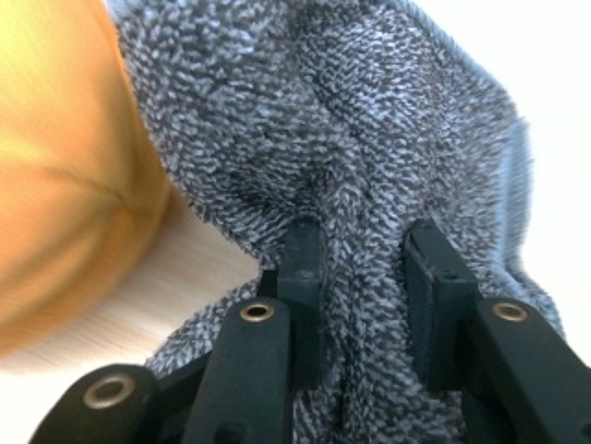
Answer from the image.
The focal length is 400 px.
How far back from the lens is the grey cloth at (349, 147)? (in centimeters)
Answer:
8.8 cm
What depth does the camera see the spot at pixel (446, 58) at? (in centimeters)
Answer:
12.2 cm
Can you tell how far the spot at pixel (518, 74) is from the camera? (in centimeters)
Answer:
15.9 cm
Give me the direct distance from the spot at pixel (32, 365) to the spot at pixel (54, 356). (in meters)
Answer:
0.007 m
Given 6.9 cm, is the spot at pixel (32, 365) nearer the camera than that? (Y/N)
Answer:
N
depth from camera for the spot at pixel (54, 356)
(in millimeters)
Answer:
139 mm
